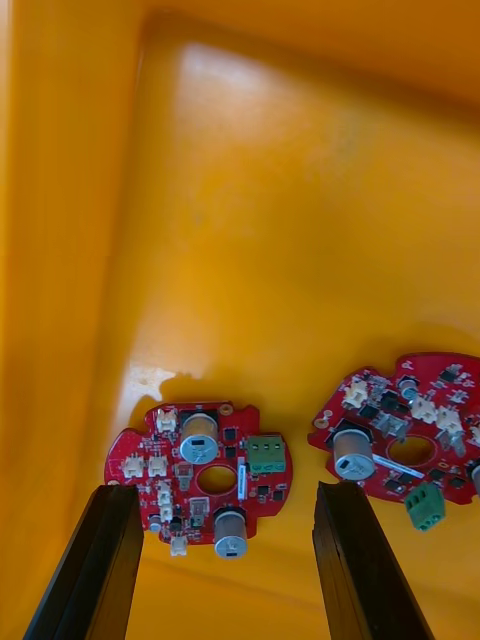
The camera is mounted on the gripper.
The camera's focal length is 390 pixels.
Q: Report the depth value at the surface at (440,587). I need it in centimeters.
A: 21.8 cm or so.
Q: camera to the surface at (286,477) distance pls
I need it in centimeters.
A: I'd estimate 19.4 cm.
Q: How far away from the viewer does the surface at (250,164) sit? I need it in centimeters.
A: 14.3 cm, roughly.
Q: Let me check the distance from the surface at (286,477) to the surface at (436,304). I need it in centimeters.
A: 10.8 cm or so.
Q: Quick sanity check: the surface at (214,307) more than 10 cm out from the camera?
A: Yes.
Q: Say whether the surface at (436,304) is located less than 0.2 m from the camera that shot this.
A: Yes.
